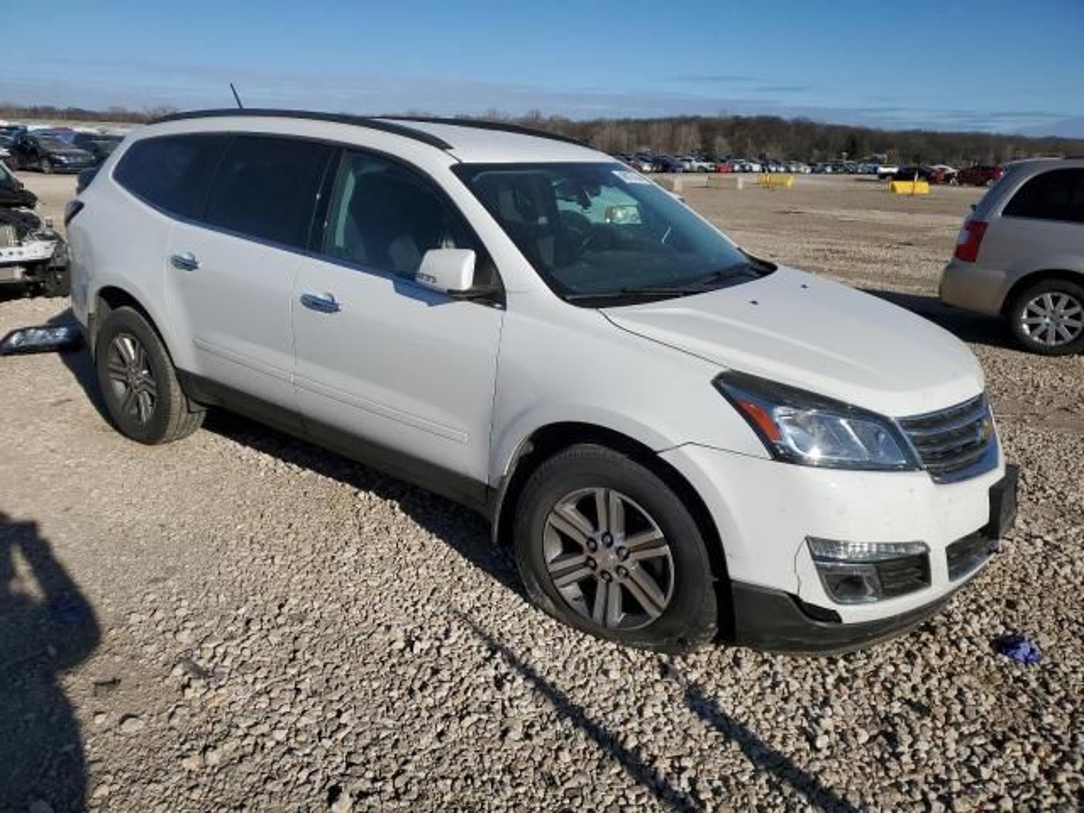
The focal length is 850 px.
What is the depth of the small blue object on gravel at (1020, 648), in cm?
325.2
